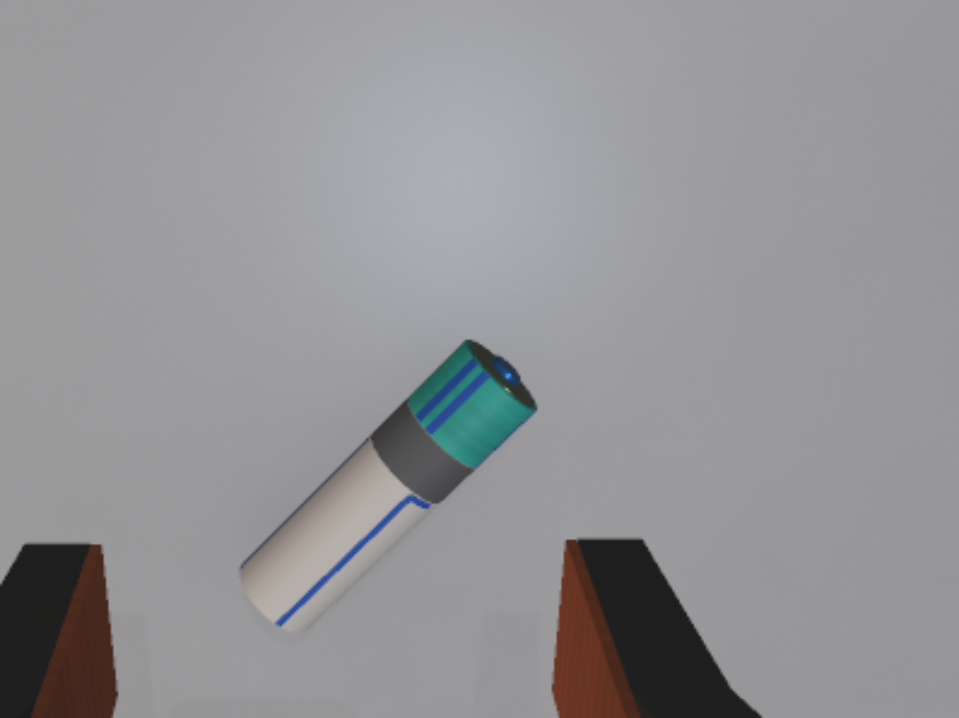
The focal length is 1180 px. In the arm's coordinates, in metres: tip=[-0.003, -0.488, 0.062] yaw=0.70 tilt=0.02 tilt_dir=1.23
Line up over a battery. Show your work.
Battery: at (386, 487)
Where the gripper would land: (328, 454)
Offset right in the image ≈ 0.008 m
Offset up in the image ≈ 0.001 m
Image right, in the arm's axes = (cos(yaw), sin(yaw)) = (cos(0.70), sin(0.70)) = (0.765, 0.644)
Image up, in the arm's axes = (-sin(yaw), cos(yaw)) = (-0.644, 0.765)
Move = offset right * image right + offset up * image up = 0.008 * (0.765, 0.644) + 0.001 * (-0.644, 0.765) = (0.005, 0.006) m
Goal = tip + move = (-0.003, -0.488) + (0.005, 0.006) = (0.002, -0.482) m
Length of the move = sqrt(0.005^2 + 0.006^2) = 0.008 m
Lined up already (within 0.02 m)? 0.008 < 0.02, so yes
